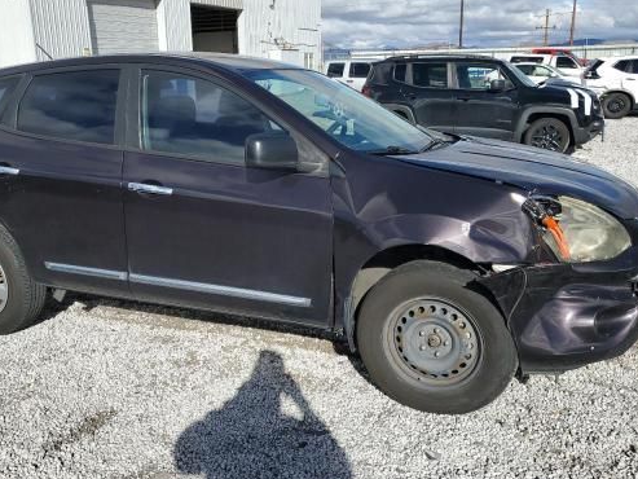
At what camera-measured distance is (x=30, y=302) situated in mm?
3914

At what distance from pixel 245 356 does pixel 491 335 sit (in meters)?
1.53

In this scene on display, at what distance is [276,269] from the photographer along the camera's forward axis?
10.7 ft

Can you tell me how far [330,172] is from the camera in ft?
10.3

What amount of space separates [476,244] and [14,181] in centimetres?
277

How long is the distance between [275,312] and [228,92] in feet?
4.11

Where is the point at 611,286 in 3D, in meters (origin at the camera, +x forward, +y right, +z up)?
(2.89, 1.35, -0.22)

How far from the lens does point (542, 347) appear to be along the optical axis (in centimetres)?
290

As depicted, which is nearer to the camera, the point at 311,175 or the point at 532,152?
the point at 311,175

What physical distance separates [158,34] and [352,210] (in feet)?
56.1

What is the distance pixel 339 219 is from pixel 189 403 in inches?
50.8

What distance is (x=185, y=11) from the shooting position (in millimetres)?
19469

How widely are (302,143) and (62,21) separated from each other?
13091 mm

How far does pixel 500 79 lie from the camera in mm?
10790

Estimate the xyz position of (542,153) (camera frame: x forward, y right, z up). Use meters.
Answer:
(3.92, 1.40, 0.54)

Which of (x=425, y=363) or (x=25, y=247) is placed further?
(x=25, y=247)

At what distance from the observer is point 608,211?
3063mm

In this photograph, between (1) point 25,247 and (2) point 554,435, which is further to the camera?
(1) point 25,247

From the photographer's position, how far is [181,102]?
3486 millimetres

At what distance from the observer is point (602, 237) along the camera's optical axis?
3.01 meters

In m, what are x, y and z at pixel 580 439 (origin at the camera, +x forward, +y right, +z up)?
(2.99, 1.25, -0.96)
